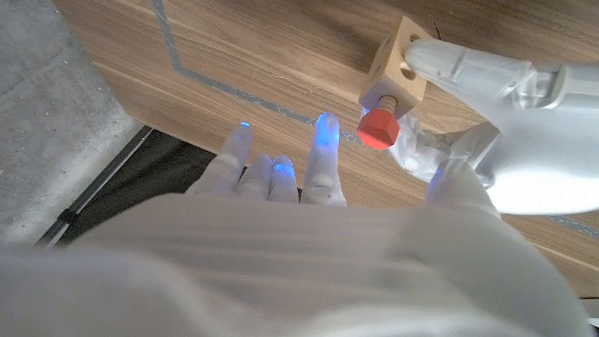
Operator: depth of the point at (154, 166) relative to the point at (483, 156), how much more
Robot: About 48.8 centimetres
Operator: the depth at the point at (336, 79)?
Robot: About 34.5 centimetres
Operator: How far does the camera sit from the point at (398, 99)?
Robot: About 15.7 centimetres
